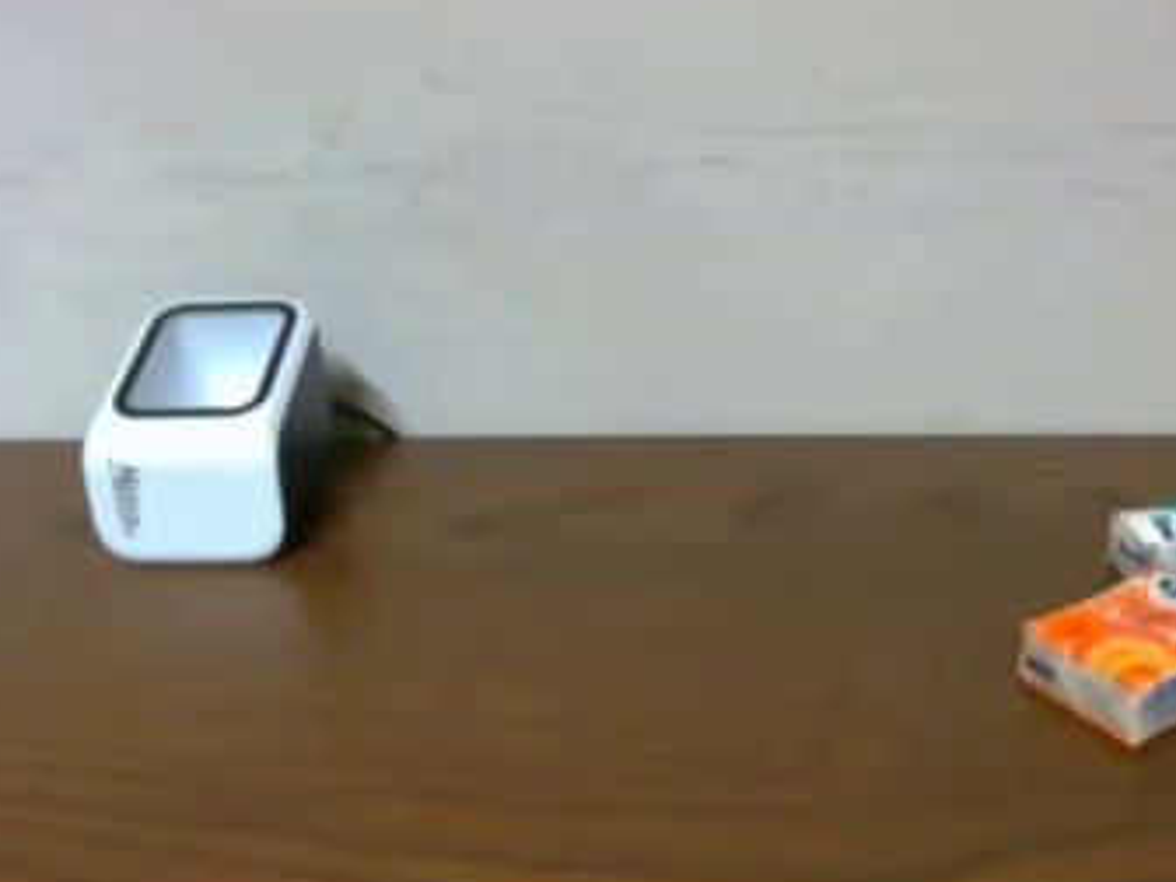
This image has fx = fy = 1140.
> Is the orange Kleenex tissue pack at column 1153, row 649 the wrong answer to 'which is more to the right in this image, the orange Kleenex tissue pack or the white barcode scanner?'
no
> To have a horizontal scan of the image reach the orange Kleenex tissue pack only after the white barcode scanner, should it begin at the left or right edge?
left
> If the photo is cropped starting at the upper edge, would the white barcode scanner be removed before the orange Kleenex tissue pack?
yes
